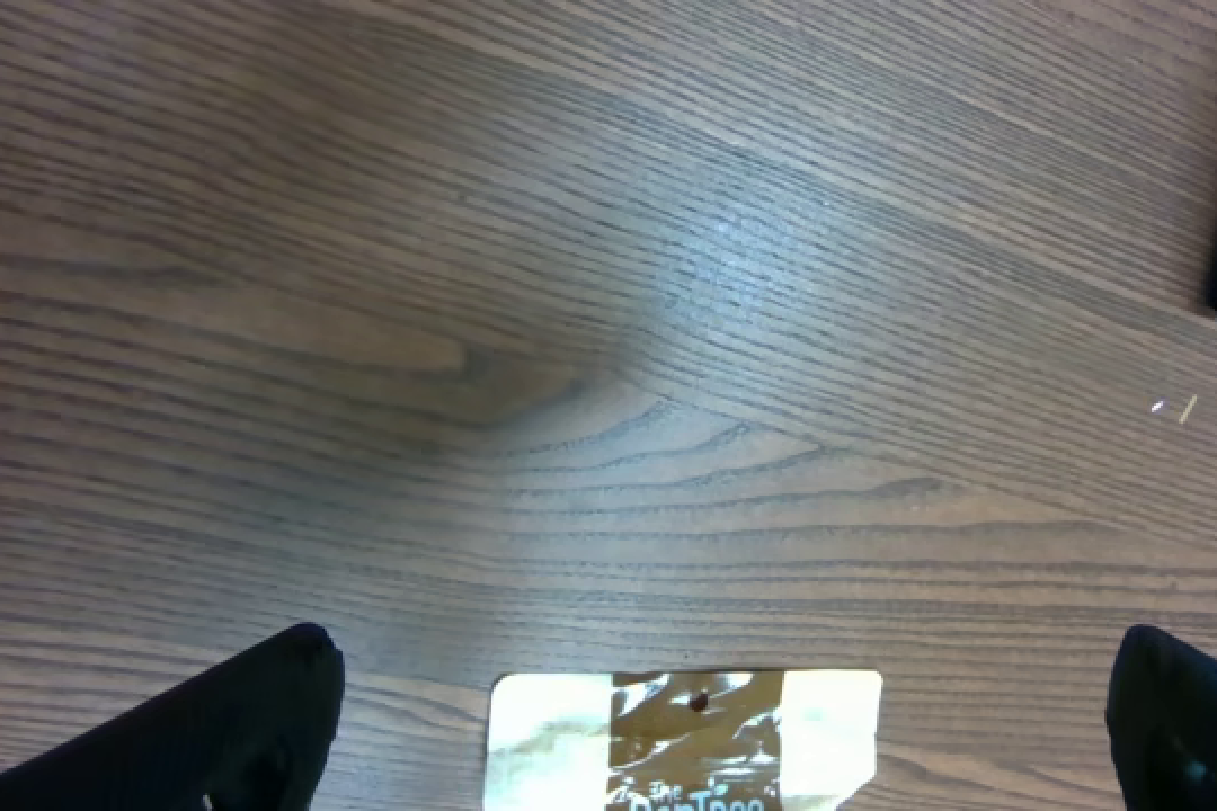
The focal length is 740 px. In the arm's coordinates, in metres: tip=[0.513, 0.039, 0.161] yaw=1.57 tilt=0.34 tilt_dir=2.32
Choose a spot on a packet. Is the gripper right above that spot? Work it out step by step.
Packet: at (717, 740)
Going straight down, the gripper lands at: (587, 399)
Offset right in the image ≈ 0.047 m
Offset up in the image ≈ -0.145 m
Image right, in the arm's axes = (cos(yaw), sin(yaw)) = (cos(1.57), sin(1.57)) = (0.001, 1.000)
Image up, in the arm's axes = (-sin(yaw), cos(yaw)) = (-1.000, 0.001)
Move = offset right × image right + offset up × image up = 0.047 × (0.001, 1.000) + (-0.145) × (-1.000, 0.001) = (0.145, 0.047) m
Goal = tip + move = (0.513, 0.039) + (0.145, 0.047) = (0.658, 0.086) m
Distance to move = √(0.145² + 0.047²) = 0.152 m
Lined up (within 0.02 m)? 0.152 ≥ 0.02, so no
